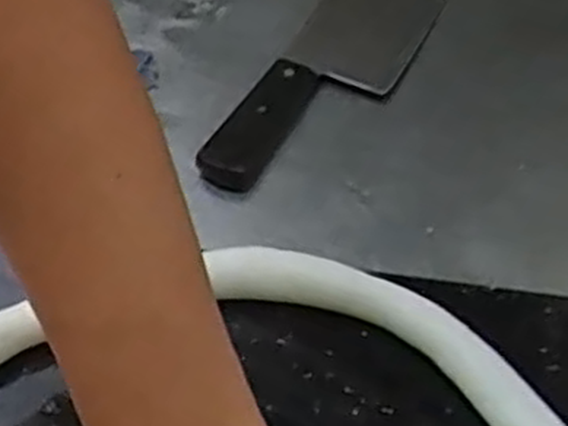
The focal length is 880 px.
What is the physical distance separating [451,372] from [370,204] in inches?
5.45

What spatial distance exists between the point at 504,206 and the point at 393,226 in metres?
0.067

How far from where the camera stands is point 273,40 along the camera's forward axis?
68.9 centimetres

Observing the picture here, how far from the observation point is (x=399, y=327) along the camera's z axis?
0.477 meters

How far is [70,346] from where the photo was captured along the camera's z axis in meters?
0.255

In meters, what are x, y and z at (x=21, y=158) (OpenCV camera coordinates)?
(-0.076, -0.016, 0.247)

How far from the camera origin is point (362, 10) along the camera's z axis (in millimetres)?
717

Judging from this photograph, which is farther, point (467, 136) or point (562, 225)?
point (467, 136)

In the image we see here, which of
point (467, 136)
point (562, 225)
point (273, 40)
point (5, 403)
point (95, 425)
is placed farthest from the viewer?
point (273, 40)

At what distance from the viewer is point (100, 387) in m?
0.256

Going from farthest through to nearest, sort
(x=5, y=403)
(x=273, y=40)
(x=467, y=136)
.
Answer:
1. (x=273, y=40)
2. (x=467, y=136)
3. (x=5, y=403)

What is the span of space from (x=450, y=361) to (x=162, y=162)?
0.253m

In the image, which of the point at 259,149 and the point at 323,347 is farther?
the point at 259,149

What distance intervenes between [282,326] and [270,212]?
3.85 inches

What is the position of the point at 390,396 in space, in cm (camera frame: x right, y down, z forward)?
(5.3, 9.4, 46.2)

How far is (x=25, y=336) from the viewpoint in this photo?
45.1 centimetres

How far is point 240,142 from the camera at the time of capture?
0.581 metres

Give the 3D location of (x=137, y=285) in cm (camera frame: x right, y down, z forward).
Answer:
(-4.3, 2.1, 25.4)

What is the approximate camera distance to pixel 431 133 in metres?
0.609

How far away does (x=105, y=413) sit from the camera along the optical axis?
0.845 ft

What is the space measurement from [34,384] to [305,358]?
0.474 feet

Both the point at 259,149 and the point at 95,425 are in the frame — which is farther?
the point at 259,149

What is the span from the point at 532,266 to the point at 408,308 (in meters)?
0.091
